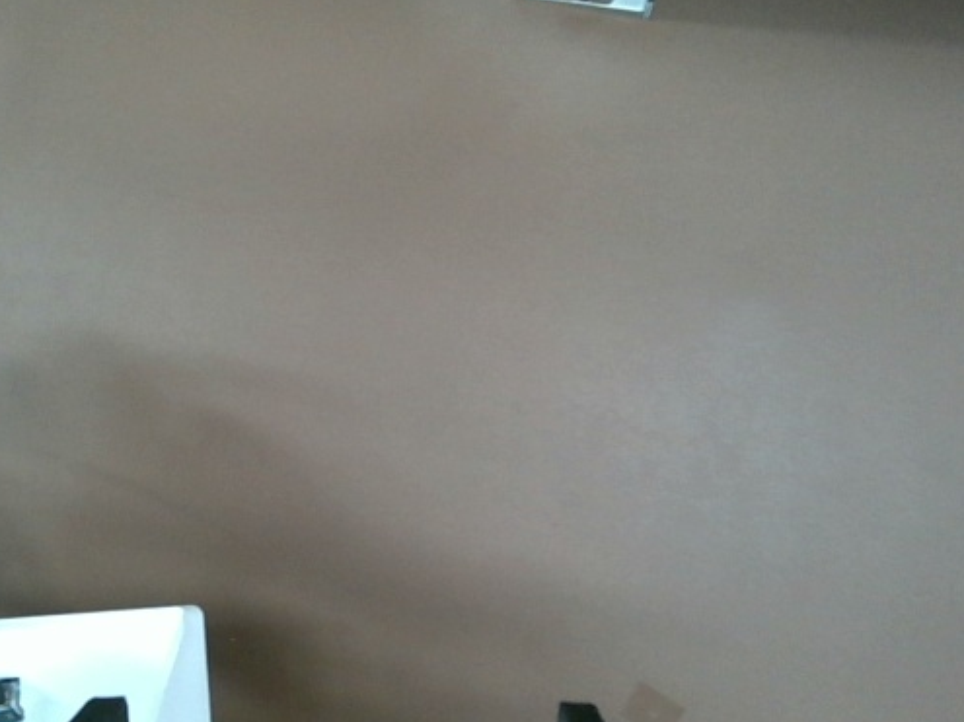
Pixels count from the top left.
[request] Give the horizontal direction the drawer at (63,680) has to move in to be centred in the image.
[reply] Right
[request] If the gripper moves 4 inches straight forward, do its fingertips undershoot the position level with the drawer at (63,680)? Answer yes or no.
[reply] Yes
